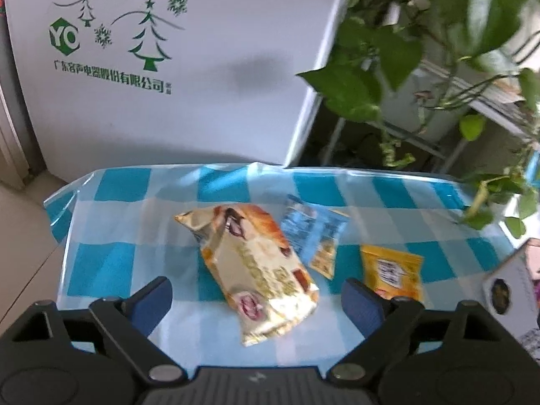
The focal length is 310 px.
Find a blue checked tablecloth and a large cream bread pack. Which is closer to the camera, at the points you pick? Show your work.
Blue checked tablecloth: pixel (127, 257), depth ≈ 24.8 cm
Large cream bread pack: pixel (261, 270), depth ≈ 21.0 cm
Comparison: 21.0 < 24.8
Closer to the camera: large cream bread pack
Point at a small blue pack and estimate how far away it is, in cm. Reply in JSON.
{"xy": [315, 237], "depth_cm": 28.0}
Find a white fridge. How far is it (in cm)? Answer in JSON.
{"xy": [177, 53], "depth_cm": 29.6}
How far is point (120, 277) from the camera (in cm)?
23.5
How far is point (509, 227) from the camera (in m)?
0.37
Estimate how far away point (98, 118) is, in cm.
41.0
